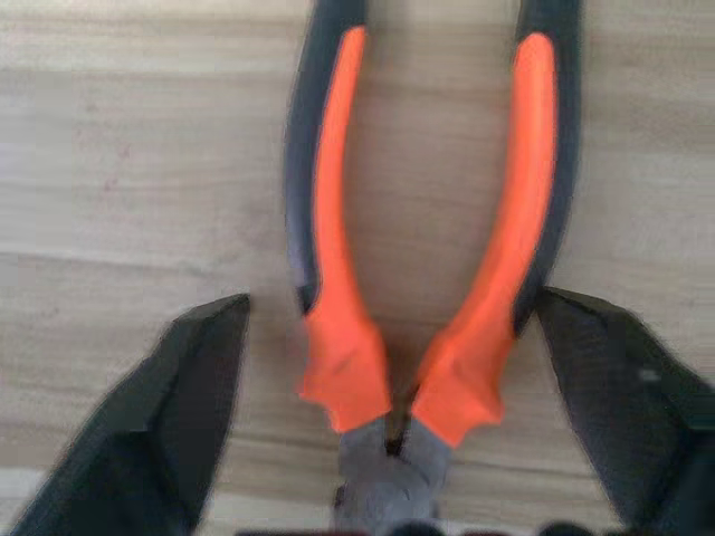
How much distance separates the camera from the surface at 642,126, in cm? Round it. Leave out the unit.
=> 11
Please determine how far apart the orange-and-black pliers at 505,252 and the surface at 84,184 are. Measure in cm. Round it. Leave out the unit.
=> 11
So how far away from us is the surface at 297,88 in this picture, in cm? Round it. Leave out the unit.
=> 10
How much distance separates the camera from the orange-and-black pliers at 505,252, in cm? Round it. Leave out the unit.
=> 9
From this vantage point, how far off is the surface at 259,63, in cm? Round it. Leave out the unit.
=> 11
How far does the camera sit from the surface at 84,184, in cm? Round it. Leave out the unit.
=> 11
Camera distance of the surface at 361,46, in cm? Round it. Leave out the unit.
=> 10
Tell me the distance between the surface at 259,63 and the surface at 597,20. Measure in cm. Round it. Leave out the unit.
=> 8
